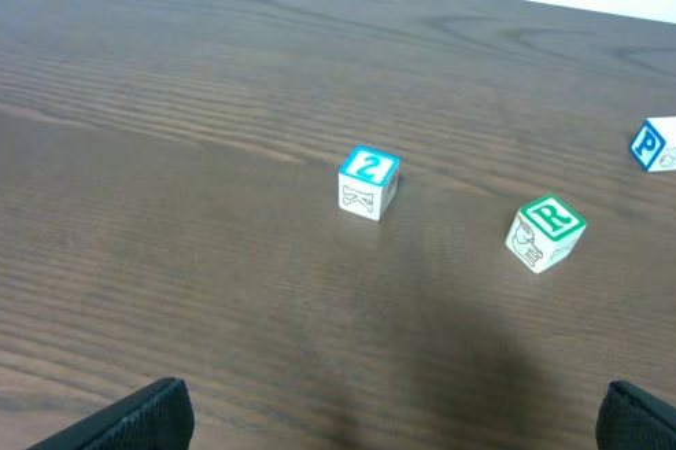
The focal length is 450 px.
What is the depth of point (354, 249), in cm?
26.8
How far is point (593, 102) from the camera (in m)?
0.394
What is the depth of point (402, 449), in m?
0.199
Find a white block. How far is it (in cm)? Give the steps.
Position in the image: (370, 166)
Endpoints: (357, 212), (377, 151)
Apparent size = √((377 - 357)² + (212 - 151)²) = 64 px
Physical size ≈ 4.0 cm
Depth = focal length × physical size / apparent size = 450 × 4.0 / 64 = 28.1 cm
